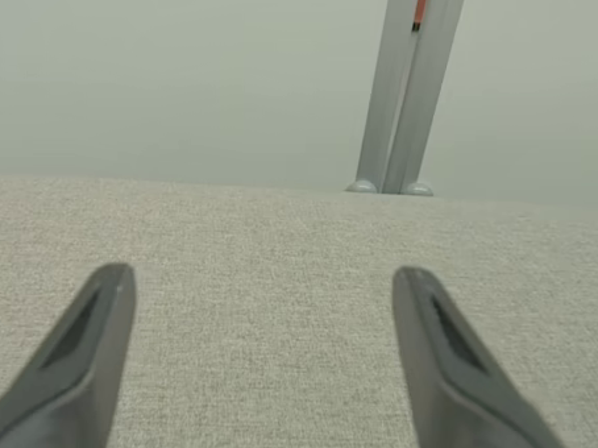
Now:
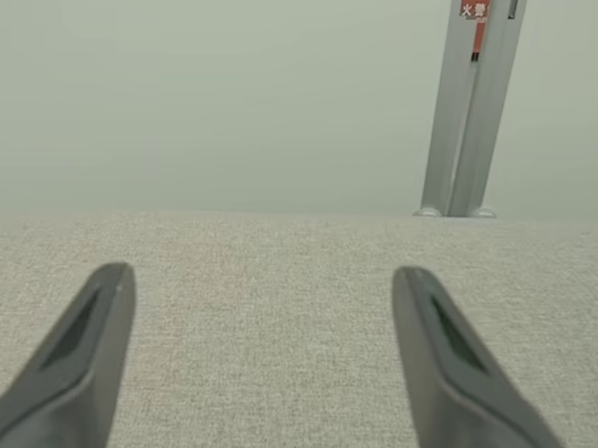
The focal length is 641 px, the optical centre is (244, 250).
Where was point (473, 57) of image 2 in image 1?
[414, 26]
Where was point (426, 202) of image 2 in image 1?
[360, 174]
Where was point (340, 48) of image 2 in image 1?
[276, 7]
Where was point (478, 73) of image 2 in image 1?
[419, 41]
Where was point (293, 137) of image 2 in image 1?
[223, 102]
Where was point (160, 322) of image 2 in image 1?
[53, 309]
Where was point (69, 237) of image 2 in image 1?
out of view
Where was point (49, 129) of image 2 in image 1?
out of view
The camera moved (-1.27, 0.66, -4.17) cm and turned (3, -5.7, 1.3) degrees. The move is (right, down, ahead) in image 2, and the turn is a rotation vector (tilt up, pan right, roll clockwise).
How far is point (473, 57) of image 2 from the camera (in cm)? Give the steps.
In image 1: (414, 26)
Lens distortion: small
With the camera's turn undone = (414, 26) rotated by (-3, 5.7, -1.3) degrees = (476, 52)
Parallax in y = 52 − 57 = -5 px, too small to triangulate
Estimated depth ≈ 71.4 cm
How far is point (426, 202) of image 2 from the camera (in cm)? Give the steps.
In image 1: (360, 174)
Lens distortion: small
With the camera's turn undone = (360, 174) rotated by (-3, 5.7, -1.3) degrees = (425, 203)
Parallax in x = 425 − 426 = -1 px, too small to triangulate
Estimated depth ≈ 79.2 cm
